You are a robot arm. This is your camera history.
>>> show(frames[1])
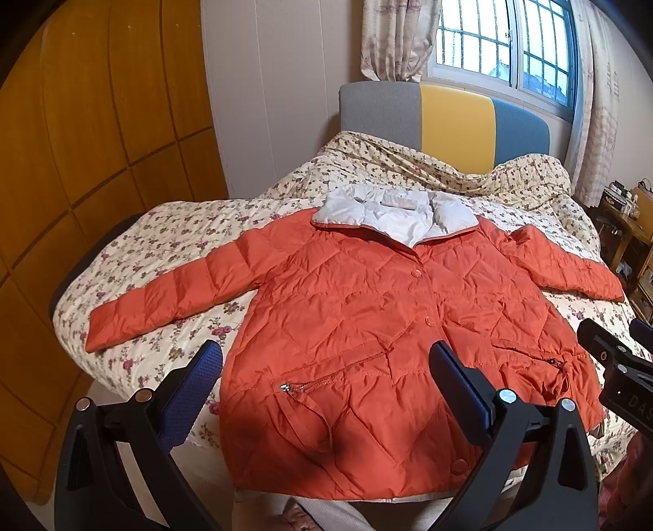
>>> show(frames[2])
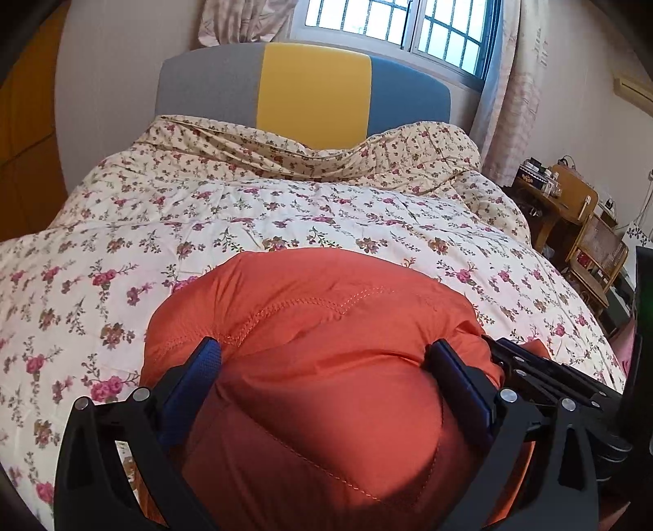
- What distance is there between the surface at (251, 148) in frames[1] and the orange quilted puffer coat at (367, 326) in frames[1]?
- 65.3 inches.
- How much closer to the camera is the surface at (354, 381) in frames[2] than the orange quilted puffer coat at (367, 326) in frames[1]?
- 8.8 inches.
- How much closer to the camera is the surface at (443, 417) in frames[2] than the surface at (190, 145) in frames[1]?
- 47.4 inches.
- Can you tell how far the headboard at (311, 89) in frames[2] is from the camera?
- 26.6 inches.
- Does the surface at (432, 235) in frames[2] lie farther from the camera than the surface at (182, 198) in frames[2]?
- No.
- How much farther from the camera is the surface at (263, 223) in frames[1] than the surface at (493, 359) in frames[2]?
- 17.3 inches.
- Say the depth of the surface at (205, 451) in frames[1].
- 8.3 inches.
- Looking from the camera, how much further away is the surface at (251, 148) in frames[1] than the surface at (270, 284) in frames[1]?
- 46.5 inches.
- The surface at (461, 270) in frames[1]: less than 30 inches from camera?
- Yes.
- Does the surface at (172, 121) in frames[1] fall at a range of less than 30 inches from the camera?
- No.
